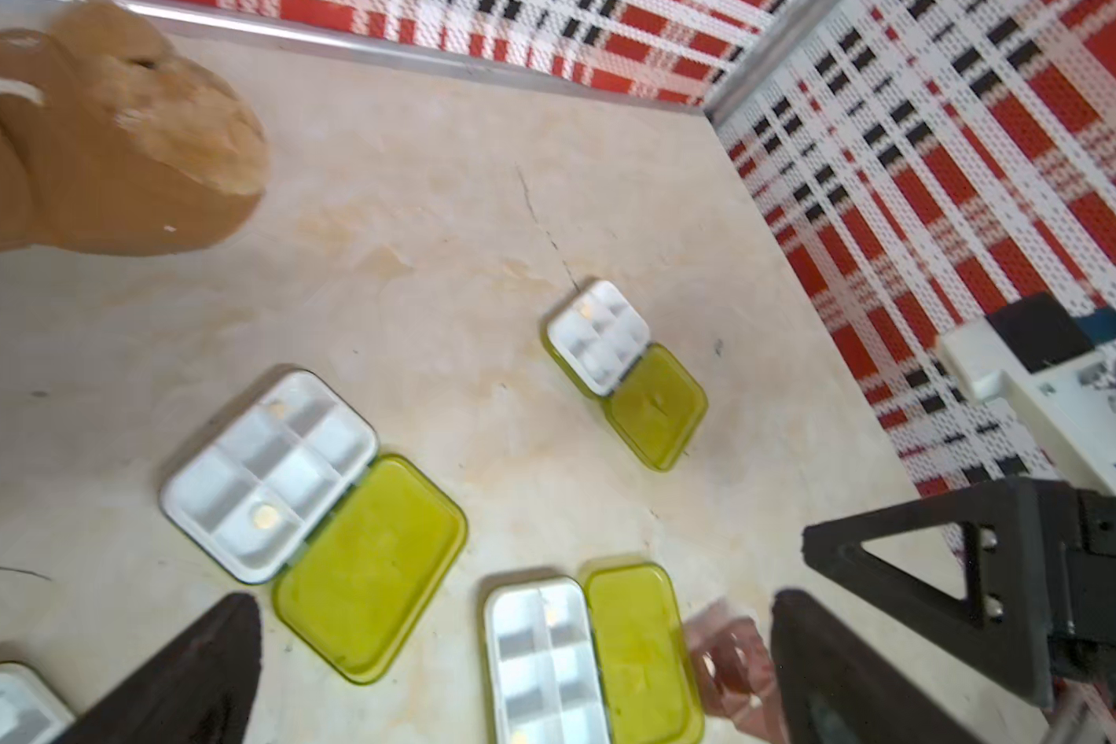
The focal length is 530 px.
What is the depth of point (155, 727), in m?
0.068
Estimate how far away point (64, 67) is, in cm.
22.7
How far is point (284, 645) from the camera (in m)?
0.261
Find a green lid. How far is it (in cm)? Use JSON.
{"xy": [354, 591], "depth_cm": 28.2}
